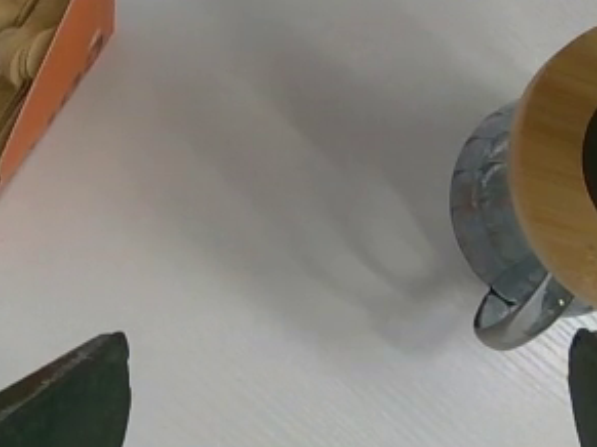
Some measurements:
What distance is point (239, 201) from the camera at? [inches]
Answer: 15.0 in
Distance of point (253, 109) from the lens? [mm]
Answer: 390 mm
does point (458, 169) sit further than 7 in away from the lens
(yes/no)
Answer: Yes
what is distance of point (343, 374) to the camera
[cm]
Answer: 37.6 cm
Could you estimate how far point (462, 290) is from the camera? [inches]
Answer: 15.3 in
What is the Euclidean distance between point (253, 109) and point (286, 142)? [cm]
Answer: 2.2 cm
